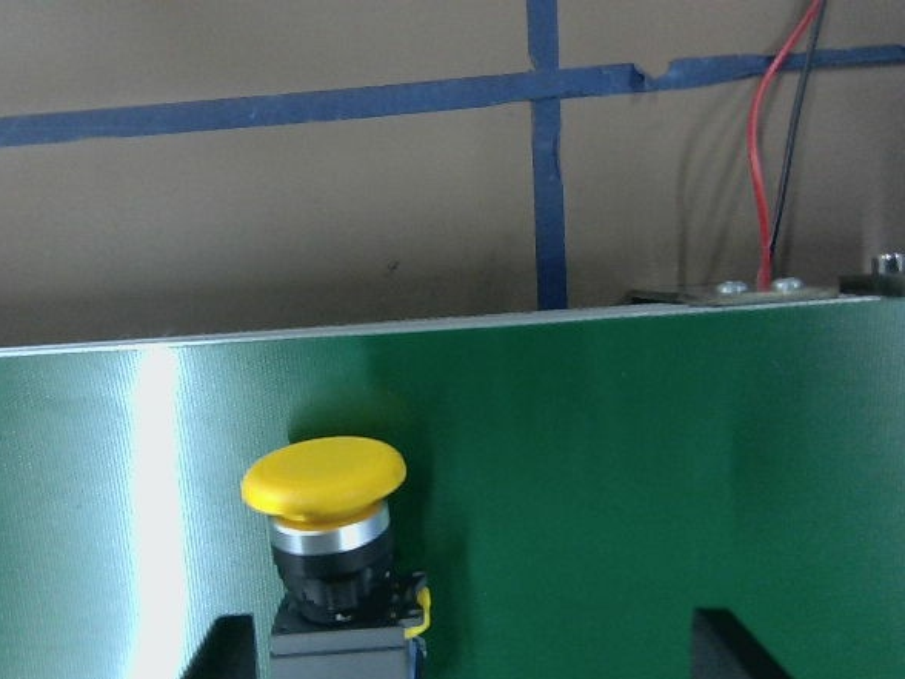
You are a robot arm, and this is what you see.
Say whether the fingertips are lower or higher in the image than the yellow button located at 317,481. lower
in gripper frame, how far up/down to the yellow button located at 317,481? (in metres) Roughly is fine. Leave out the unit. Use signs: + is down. -0.03
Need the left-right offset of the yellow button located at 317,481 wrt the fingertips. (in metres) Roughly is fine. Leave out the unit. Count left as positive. 0.03
